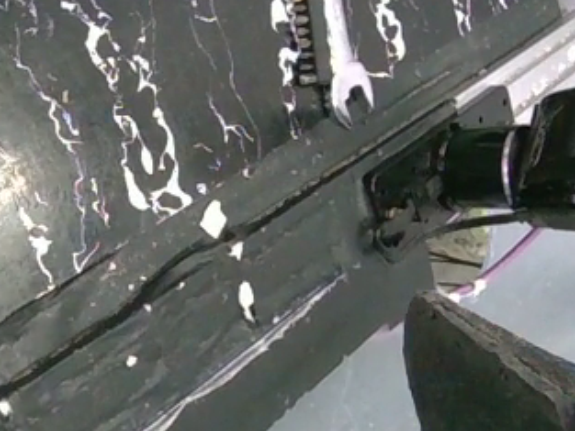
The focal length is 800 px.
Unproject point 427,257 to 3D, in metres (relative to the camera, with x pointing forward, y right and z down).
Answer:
(0.633, 0.105, 0.032)

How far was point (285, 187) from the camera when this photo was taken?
0.517 meters

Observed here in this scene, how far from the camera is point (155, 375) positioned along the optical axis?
1.454 ft

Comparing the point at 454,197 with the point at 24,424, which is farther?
the point at 454,197

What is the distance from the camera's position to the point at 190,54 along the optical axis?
45.1 cm

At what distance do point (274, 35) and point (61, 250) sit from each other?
19.9 cm

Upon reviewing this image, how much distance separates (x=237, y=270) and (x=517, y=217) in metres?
0.201

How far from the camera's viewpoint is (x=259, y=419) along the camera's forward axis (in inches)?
19.77

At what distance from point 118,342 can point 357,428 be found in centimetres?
22.2

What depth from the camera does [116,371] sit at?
42.5 centimetres

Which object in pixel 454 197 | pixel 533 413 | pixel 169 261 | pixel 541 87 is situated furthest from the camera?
pixel 541 87

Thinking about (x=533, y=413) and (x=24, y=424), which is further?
(x=24, y=424)

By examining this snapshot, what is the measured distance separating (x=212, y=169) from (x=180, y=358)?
0.365 ft

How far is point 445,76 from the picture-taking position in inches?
25.49

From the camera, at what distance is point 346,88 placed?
0.545m

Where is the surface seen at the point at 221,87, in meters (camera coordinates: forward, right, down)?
(0.468, -0.040, -0.076)

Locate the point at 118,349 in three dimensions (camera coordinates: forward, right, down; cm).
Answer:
(42.6, -9.3, 7.3)

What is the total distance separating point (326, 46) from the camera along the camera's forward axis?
52.8cm

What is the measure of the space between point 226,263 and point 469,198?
0.215 m

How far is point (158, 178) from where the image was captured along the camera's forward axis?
438 millimetres

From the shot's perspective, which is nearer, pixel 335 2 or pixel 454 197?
pixel 335 2

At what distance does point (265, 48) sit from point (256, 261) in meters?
0.133

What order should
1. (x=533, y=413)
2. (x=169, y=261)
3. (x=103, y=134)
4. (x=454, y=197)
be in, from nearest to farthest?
(x=533, y=413), (x=103, y=134), (x=169, y=261), (x=454, y=197)
